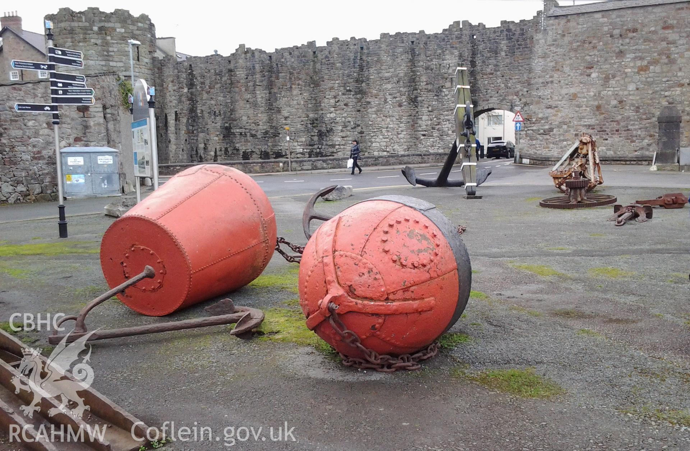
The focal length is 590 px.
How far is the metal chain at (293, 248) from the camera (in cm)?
598.4
